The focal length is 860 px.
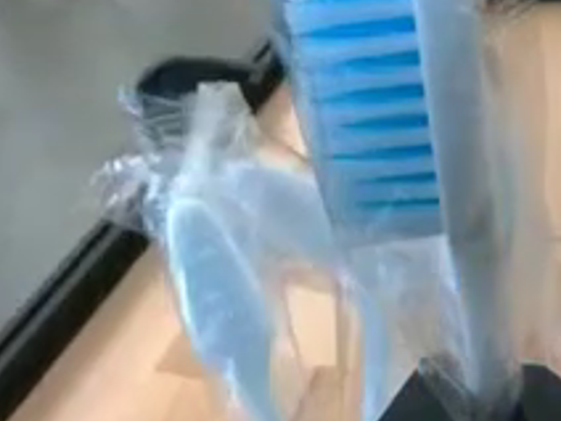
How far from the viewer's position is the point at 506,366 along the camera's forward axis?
9.1 cm

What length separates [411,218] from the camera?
9.1 cm

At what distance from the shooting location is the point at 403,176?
91mm

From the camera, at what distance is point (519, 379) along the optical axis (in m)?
0.09

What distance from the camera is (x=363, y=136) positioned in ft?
0.30
